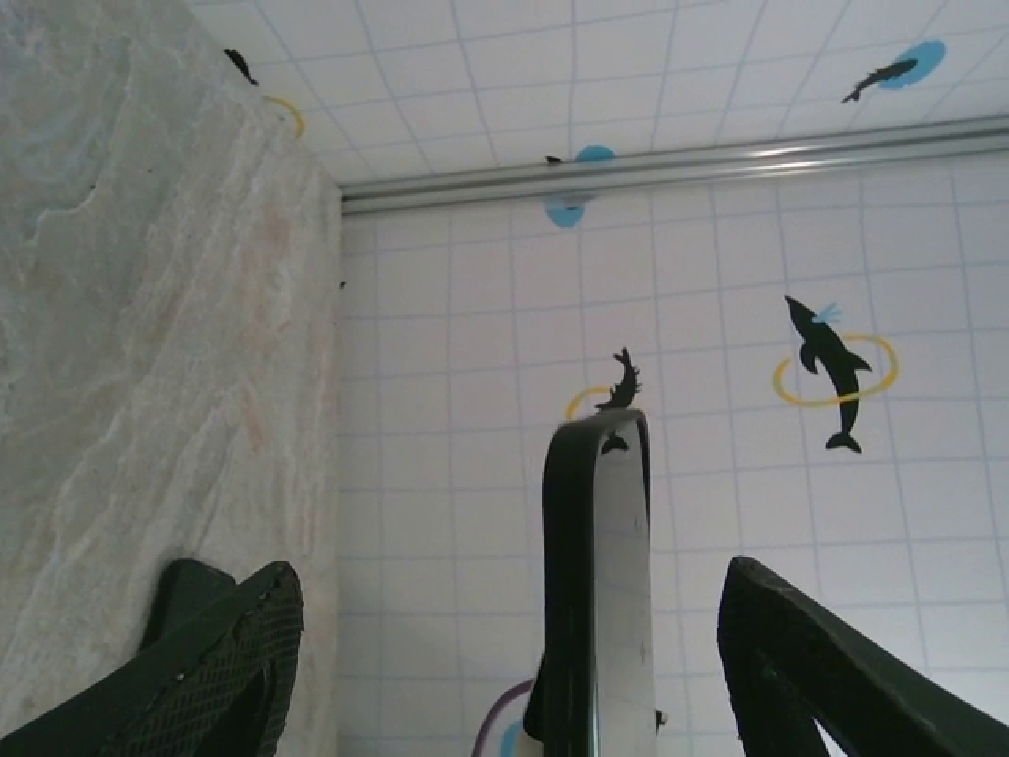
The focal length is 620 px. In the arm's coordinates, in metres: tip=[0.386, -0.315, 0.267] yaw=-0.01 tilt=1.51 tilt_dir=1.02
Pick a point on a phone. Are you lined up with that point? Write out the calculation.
Phone: at (593, 552)
Where the gripper would land if lowered vertically: left of the picture
Offset right in the picture ≈ 0.024 m
Offset up in the picture ≈ 0.012 m
Picture right, in the arm's axes = (cos(yaw), sin(yaw)) = (cos(-0.01), sin(-0.01)) = (1.000, -0.010)
Picture up, in the arm's axes = (-sin(yaw), cos(yaw)) = (0.010, 1.000)
Move = offset right × picture right + offset up × picture up = 0.024 × (1.000, -0.010) + 0.012 × (0.010, 1.000) = (0.024, 0.012) m
Target = tip + move = (0.386, -0.315) + (0.024, 0.012) = (0.410, -0.303) m
Distance to move = √(0.024² + 0.012²) = 0.027 m
Lined up (within 0.02 m)? 0.027 ≥ 0.02, so no
